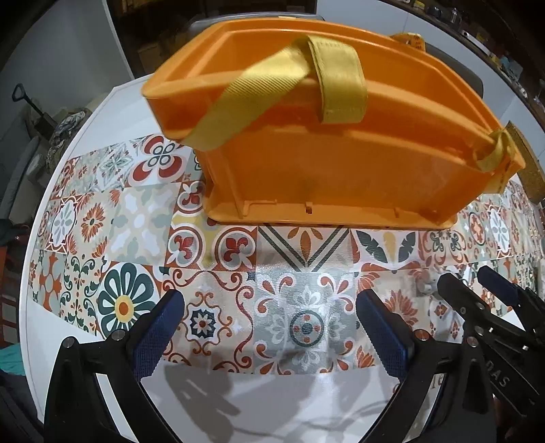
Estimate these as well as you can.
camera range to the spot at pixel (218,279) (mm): 182
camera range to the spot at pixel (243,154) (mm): 120
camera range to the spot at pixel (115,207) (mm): 215
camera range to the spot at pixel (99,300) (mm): 171
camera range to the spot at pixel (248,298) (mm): 176
